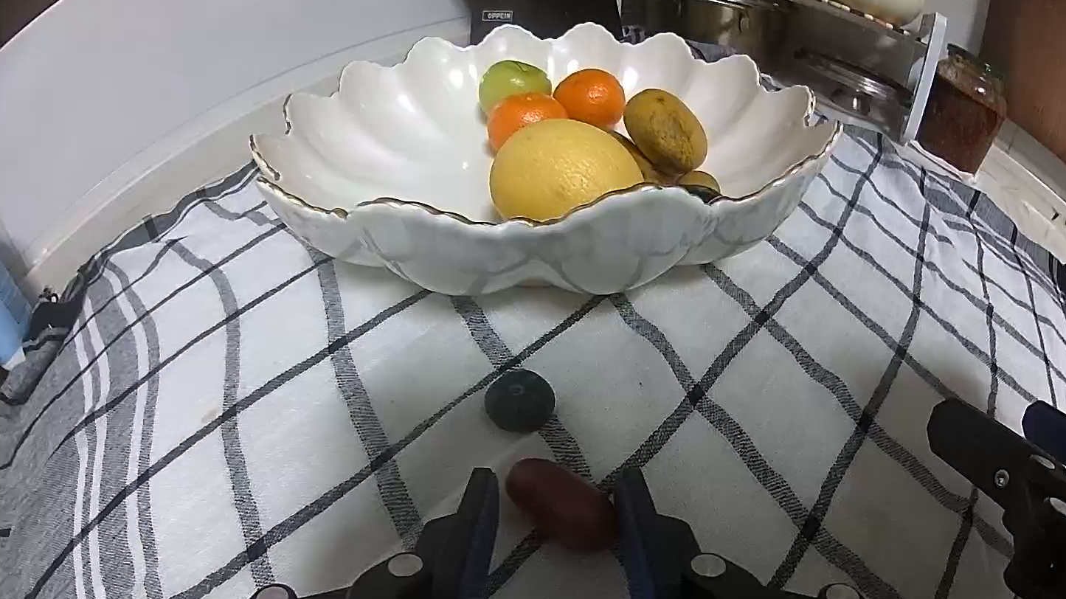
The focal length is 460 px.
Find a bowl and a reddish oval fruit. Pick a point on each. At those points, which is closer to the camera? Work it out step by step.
Bowl: pixel (378, 169), depth ~ 23.4 cm
Reddish oval fruit: pixel (566, 508), depth ~ 11.3 cm
Compare the depths: 11.3 < 23.4
Answer: reddish oval fruit
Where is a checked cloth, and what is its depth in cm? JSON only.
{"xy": [247, 411], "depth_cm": 14.9}
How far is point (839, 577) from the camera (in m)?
0.109
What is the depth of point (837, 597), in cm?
6.4
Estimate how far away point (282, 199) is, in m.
0.120
